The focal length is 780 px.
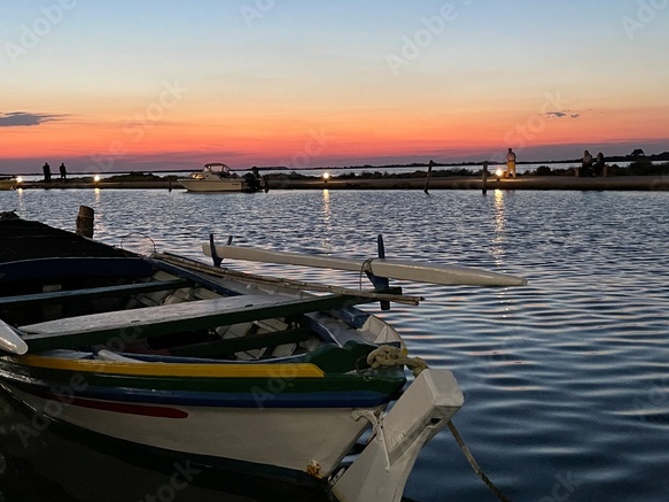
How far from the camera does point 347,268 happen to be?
9.92 meters

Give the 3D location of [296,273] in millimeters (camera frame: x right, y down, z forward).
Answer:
(-1080, 661, 22703)

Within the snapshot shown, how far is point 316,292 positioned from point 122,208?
2330 inches

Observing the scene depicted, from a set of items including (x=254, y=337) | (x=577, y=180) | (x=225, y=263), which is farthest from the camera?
(x=577, y=180)

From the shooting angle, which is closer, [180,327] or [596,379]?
[180,327]

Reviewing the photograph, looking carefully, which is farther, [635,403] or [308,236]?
[308,236]

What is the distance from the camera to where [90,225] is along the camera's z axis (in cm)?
2390

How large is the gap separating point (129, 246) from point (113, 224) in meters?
15.8

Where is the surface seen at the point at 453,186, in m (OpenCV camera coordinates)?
(9.96, -5.35, 64.83)

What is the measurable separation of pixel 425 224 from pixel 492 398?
2837 centimetres

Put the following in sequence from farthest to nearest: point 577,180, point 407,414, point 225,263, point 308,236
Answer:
1. point 577,180
2. point 308,236
3. point 225,263
4. point 407,414

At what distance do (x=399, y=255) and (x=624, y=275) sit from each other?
7.88 m

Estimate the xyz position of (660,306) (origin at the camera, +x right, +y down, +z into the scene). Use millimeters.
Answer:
(6069, 1028, 14337)

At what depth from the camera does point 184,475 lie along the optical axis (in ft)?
25.0

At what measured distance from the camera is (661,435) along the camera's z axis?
309 inches

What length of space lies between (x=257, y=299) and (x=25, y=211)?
59.9 m

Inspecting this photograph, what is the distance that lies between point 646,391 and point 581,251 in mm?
14844

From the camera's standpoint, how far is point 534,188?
54.4 metres

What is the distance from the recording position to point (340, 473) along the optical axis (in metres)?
6.74

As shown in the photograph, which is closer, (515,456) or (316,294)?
(515,456)

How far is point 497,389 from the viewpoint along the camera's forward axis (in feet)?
31.7

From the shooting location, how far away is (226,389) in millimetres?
6515

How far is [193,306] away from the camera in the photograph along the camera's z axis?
9094 millimetres
